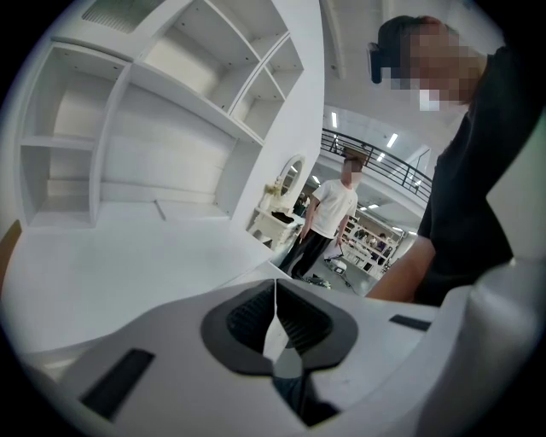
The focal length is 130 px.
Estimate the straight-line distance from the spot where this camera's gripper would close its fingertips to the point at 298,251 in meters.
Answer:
1.48

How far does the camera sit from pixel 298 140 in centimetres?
143.1

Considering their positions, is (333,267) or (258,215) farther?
(333,267)

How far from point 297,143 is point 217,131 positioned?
1109mm

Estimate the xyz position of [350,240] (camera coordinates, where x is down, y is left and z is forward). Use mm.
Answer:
(846, -2906, 4437)

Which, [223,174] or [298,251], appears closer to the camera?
[223,174]

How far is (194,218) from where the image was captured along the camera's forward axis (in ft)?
1.97

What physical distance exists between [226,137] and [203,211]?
0.48m

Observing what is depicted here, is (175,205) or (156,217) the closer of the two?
(156,217)

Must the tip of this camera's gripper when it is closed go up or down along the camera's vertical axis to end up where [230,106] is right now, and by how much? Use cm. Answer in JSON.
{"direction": "up", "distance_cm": 51.3}

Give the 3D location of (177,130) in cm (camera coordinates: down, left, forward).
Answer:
(-43.0, 47.1, 46.8)

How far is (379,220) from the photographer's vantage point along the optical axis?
17.109 ft

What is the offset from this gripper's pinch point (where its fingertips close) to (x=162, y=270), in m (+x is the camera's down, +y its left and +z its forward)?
(0.096, 0.321, 0.172)

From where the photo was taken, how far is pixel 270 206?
1.49 meters

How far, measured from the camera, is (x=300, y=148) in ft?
5.20

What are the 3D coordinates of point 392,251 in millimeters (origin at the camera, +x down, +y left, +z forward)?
(1231, -4358, 3679)

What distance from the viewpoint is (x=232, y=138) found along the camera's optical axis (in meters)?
0.75

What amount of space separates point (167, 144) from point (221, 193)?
1.476 ft

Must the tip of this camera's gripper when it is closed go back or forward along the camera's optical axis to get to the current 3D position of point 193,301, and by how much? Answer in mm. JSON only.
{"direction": "back", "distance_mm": 46}

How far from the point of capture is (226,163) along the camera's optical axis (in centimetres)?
82.2

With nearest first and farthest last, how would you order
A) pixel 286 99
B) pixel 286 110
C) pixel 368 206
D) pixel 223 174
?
1. pixel 286 99
2. pixel 223 174
3. pixel 286 110
4. pixel 368 206

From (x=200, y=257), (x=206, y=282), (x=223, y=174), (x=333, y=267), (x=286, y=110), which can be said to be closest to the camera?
(x=206, y=282)

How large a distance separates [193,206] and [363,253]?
5202 millimetres

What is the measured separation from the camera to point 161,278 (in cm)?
26.0

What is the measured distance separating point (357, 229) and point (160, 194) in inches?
219.52

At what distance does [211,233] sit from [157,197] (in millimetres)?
367

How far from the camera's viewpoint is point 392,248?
146.71 inches
